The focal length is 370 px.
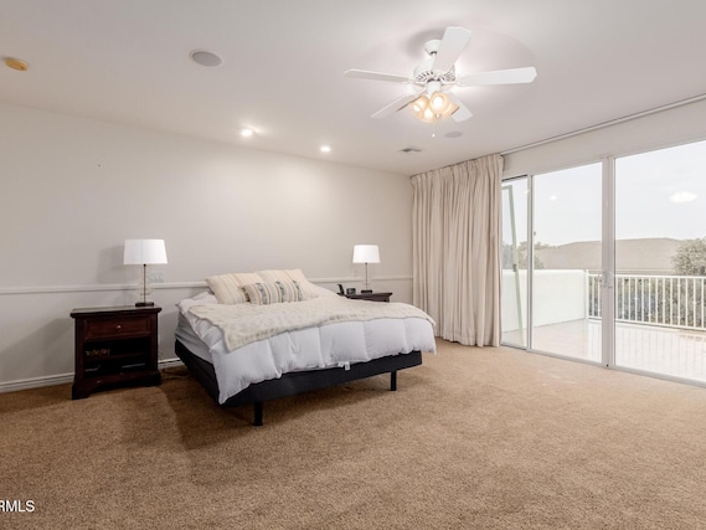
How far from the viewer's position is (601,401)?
3.01 metres

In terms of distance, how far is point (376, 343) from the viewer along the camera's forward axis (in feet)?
9.69

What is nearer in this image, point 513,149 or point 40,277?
point 40,277

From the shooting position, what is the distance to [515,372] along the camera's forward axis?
3.76 metres

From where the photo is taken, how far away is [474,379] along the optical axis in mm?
3546

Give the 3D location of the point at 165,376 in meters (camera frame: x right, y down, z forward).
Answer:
(-1.82, 1.09, 3.58)

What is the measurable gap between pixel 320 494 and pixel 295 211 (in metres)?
3.62

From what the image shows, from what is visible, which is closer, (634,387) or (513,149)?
(634,387)

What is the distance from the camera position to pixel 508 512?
166cm

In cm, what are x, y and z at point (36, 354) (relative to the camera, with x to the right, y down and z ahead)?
(-287, 81, 330)

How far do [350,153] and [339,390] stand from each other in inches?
116

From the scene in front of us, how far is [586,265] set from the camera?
14.0ft

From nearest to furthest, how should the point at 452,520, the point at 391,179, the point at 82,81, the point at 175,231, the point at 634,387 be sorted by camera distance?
the point at 452,520, the point at 82,81, the point at 634,387, the point at 175,231, the point at 391,179

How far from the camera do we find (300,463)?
2032 mm

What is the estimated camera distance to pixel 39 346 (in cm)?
332

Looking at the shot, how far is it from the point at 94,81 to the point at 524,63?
10.6 ft

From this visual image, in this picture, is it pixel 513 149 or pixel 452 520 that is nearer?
pixel 452 520

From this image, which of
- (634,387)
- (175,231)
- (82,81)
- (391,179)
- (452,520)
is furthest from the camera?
(391,179)

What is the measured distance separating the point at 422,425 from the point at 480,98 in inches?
105

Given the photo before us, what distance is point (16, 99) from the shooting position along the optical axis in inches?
124

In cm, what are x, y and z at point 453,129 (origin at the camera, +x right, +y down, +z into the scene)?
(106, -143, 397)

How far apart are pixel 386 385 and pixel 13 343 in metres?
3.33

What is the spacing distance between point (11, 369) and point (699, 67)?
6.02 m
